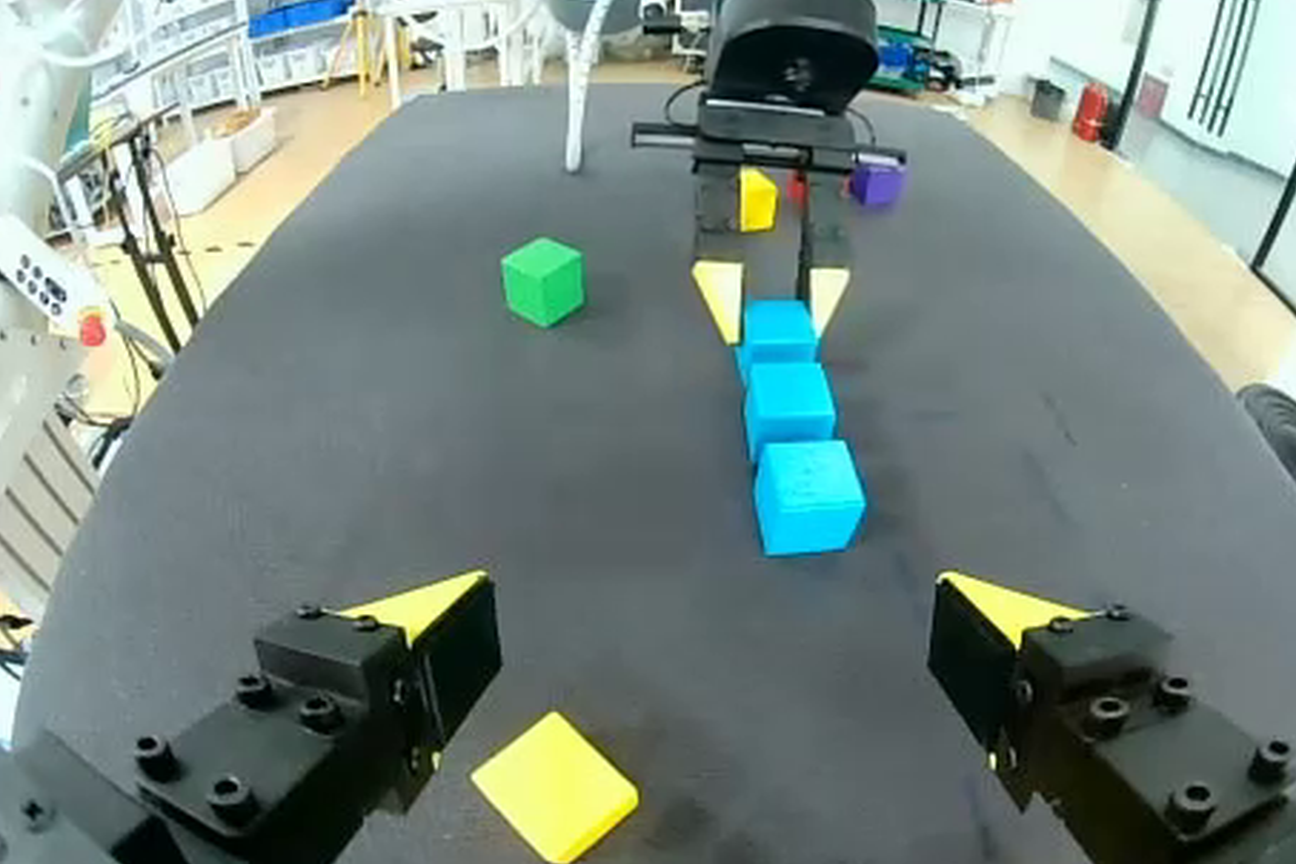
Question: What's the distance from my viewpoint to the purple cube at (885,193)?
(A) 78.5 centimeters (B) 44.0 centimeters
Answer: (B)

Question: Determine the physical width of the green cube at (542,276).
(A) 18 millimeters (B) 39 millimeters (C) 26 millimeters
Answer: (B)

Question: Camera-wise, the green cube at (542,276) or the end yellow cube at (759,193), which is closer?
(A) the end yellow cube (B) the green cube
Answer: (B)

